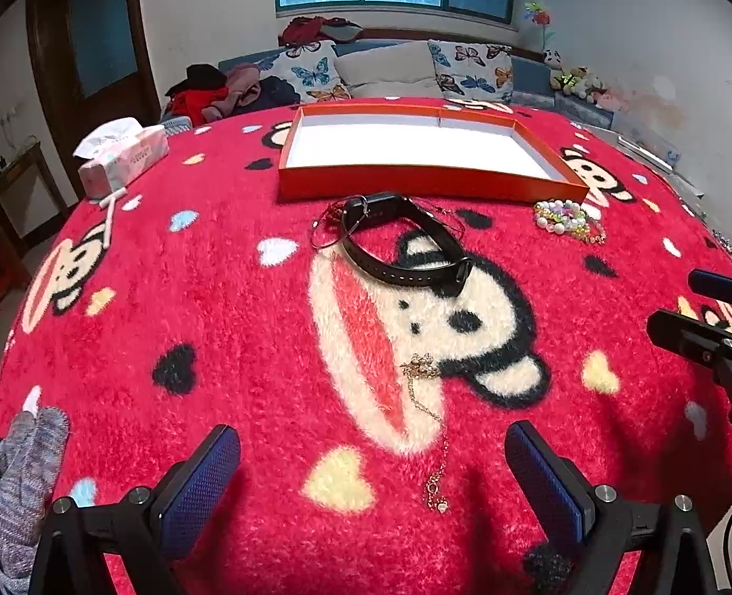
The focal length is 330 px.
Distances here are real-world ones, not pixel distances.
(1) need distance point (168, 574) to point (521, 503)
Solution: I get 13.9 centimeters.
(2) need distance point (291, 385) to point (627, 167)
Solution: I get 60.7 centimeters.
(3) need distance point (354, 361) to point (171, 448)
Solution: I get 10.7 centimeters.
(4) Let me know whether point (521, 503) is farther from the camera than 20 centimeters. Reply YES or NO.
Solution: NO
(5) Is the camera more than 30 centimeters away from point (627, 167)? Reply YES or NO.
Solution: YES
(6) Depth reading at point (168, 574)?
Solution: Maybe 3.7 centimeters.
